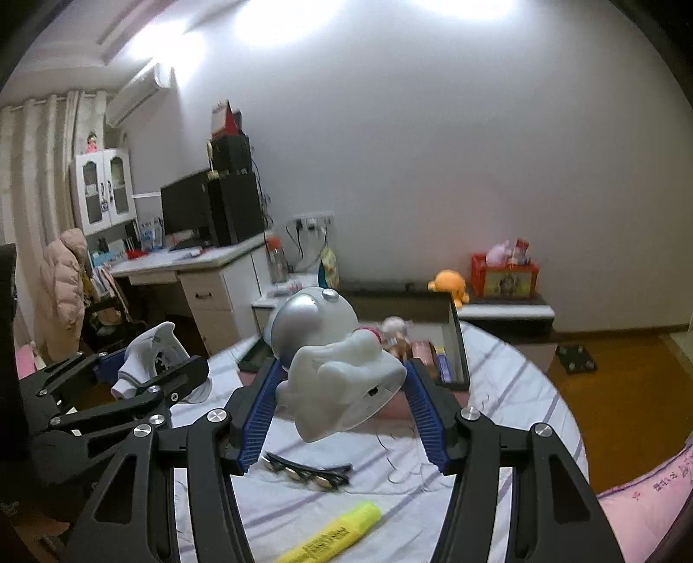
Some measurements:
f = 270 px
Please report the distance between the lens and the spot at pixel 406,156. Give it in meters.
From the viewpoint of this photo, the spot at pixel 406,156 is 1.18 metres away.
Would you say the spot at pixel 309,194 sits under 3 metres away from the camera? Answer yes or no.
Yes.
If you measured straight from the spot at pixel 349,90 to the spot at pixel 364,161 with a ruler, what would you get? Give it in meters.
As the crow flies, the spot at pixel 349,90 to the spot at pixel 364,161 is 0.41 metres.
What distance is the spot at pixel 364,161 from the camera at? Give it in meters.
Relative to the camera, the spot at pixel 364,161 sits at a depth of 1.24 metres.
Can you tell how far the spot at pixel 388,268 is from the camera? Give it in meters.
The z-distance from the camera to the spot at pixel 388,268 is 1.45 metres.
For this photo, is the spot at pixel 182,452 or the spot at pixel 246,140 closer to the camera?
Of the spot at pixel 182,452 and the spot at pixel 246,140, the one in front from the camera's view is the spot at pixel 182,452.
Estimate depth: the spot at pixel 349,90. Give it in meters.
The camera sees the spot at pixel 349,90 at a depth of 1.08 metres.
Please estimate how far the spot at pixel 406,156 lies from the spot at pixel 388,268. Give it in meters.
Going straight from the spot at pixel 406,156 to the spot at pixel 388,268 covers 0.61 metres.
